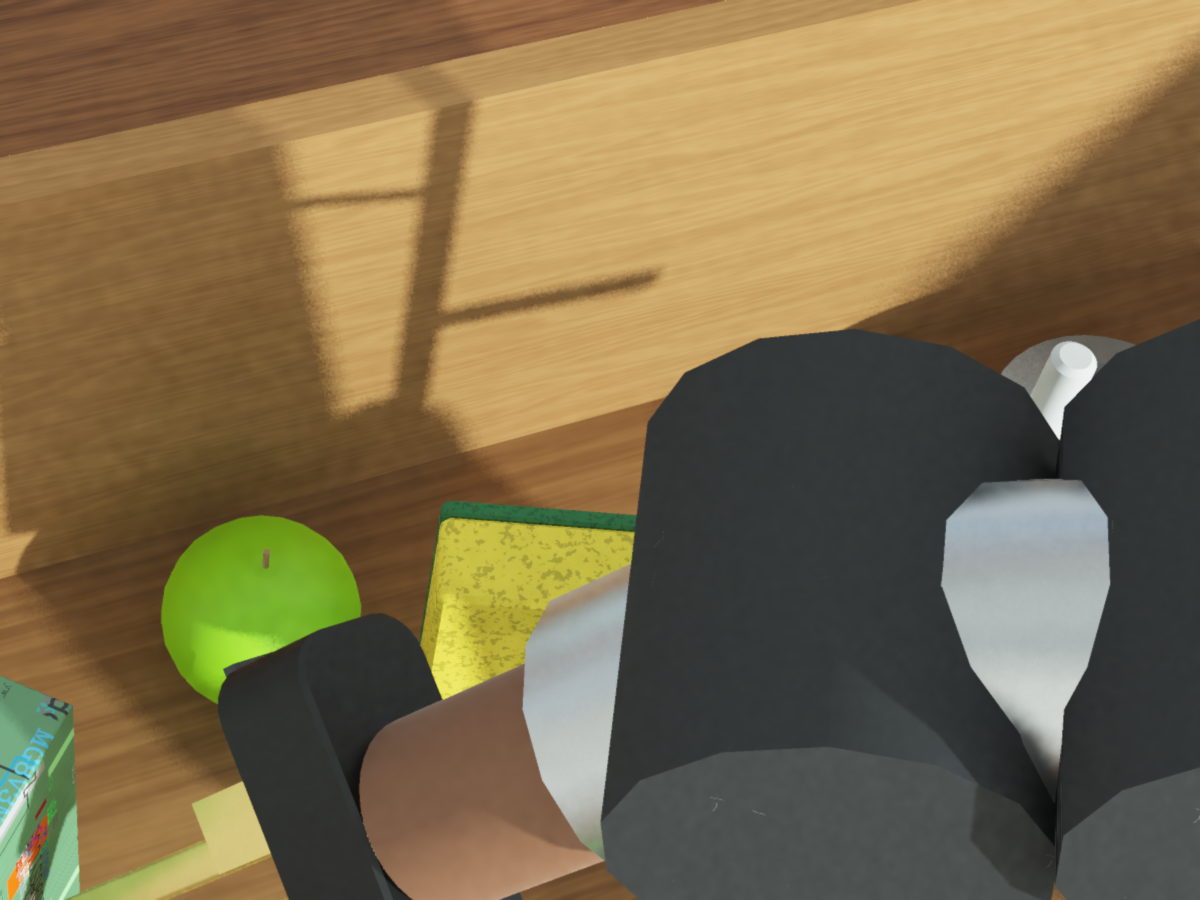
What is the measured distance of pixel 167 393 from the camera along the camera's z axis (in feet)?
3.212

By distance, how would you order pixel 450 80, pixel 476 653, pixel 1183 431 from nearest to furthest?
pixel 1183 431 < pixel 476 653 < pixel 450 80

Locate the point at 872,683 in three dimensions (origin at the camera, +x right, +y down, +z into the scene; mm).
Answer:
(61, 52, 576)

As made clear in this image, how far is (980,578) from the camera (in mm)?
592

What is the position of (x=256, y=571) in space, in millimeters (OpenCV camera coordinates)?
(-129, 46, 973)

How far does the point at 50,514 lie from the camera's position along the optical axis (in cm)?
101.3

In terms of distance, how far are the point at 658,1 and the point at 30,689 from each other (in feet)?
5.126

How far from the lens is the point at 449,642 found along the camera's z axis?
2.716 feet

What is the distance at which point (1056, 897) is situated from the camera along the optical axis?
1.025 meters

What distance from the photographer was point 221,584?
0.971m

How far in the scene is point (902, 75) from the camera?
1.009 m

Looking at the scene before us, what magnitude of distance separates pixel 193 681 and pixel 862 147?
1.112 ft

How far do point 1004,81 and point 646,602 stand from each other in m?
0.481

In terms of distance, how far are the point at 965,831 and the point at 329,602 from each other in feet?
1.420

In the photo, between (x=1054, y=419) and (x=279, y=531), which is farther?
(x=279, y=531)

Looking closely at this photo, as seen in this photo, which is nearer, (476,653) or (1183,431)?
(1183,431)

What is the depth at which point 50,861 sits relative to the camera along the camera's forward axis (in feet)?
2.728

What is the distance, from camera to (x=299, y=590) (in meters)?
0.973

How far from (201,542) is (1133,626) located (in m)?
0.503

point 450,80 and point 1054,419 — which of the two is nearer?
point 1054,419

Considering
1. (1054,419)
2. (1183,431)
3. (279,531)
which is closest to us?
(1183,431)

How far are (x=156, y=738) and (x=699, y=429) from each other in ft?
1.421

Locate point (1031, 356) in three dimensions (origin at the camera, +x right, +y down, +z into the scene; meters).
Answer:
(0.187, -0.040, 1.119)
